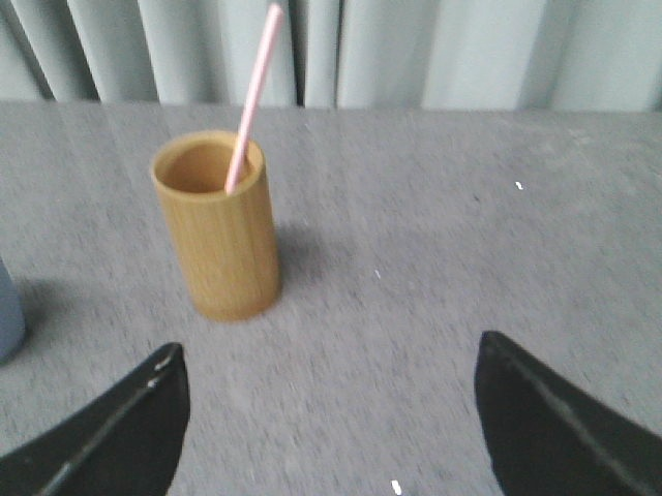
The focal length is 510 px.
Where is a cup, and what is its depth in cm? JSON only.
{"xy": [221, 233], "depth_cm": 34.3}
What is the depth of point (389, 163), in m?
0.58
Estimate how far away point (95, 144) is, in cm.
62.1
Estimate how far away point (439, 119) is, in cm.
65.1
